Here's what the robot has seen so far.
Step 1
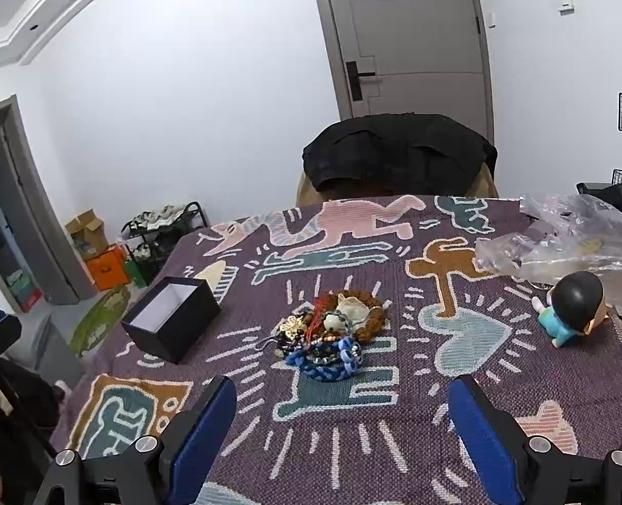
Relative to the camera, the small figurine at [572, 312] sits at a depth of 0.8 ft.
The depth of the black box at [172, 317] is 1.3 ft.
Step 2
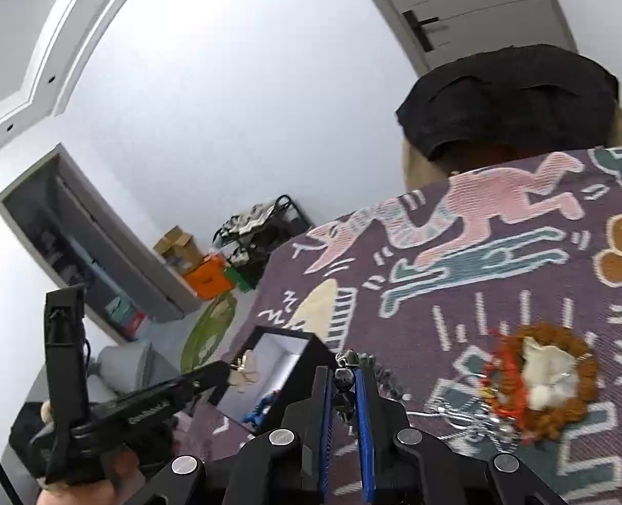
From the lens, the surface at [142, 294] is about 9.4 ft away.
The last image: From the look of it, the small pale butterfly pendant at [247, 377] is 0.9 ft from the camera.
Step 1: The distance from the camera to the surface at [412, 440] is 0.8 ft.
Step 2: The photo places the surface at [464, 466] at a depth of 0.2 ft.
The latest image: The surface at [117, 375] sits 4.7 ft from the camera.
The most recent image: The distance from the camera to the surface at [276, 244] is 6.7 ft.
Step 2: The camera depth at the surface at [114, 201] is 7.6 ft.
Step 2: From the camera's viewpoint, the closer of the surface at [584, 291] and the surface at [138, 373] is the surface at [584, 291].
